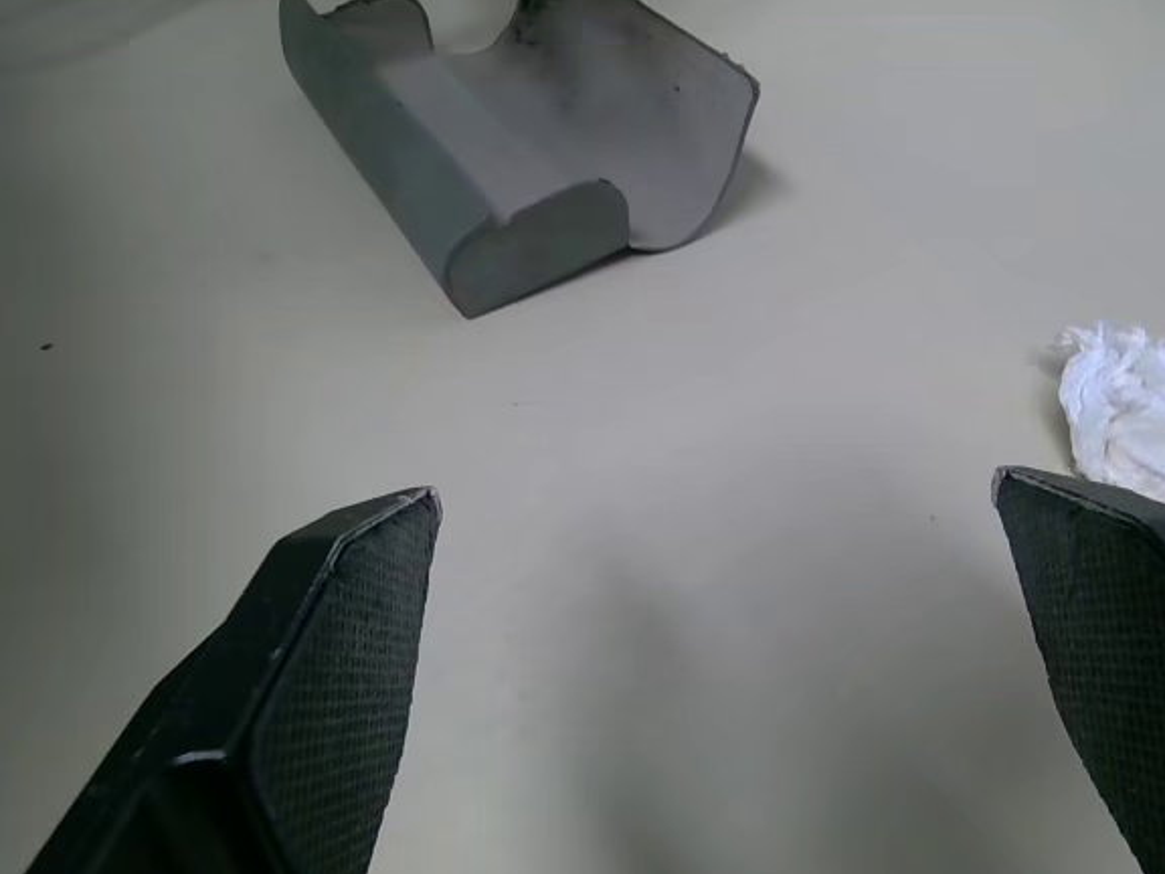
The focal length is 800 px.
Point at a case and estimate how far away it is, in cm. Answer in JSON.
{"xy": [514, 142], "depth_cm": 30.1}
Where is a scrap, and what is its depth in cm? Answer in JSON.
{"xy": [1139, 403], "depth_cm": 20.5}
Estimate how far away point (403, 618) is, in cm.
8.8
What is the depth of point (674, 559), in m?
0.185
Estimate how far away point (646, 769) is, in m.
0.156
